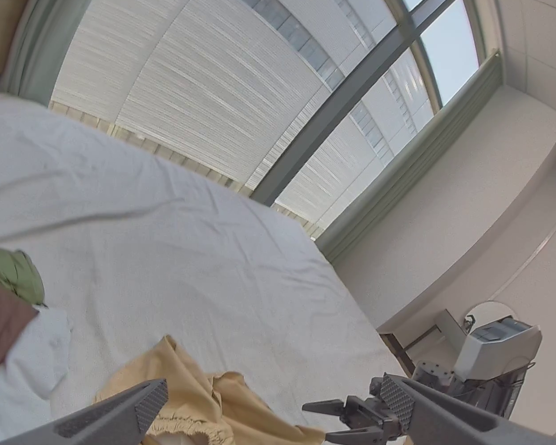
Query: Less than 3 m from the camera: is that where the spot at pixel (x=344, y=247) is?
(A) Yes
(B) No
Result: (A) Yes
Query: Is the spot at pixel (x=262, y=197) or is the spot at pixel (x=129, y=236) the farther one from the camera?
(A) the spot at pixel (x=262, y=197)
(B) the spot at pixel (x=129, y=236)
Result: (A) the spot at pixel (x=262, y=197)
Query: Who's closer to the camera, the spot at pixel (x=471, y=214) or the spot at pixel (x=333, y=123)?
(A) the spot at pixel (x=333, y=123)
(B) the spot at pixel (x=471, y=214)
Result: (A) the spot at pixel (x=333, y=123)
Query: How far off is the spot at pixel (x=321, y=79) from whoever took this picture?
(A) 0.20 m
(B) 0.38 m
(C) 1.36 m
(D) 0.72 m
Result: (C) 1.36 m
Query: Compute the depth of the spot at pixel (x=80, y=345) in camera coordinates.
(A) 0.25 m
(B) 0.50 m
Result: (A) 0.25 m
Query: Find the real distance, not the image one, between the spot at pixel (x=129, y=236) and the spot at pixel (x=80, y=345).
(A) 0.31 m
(B) 0.19 m
Result: (A) 0.31 m
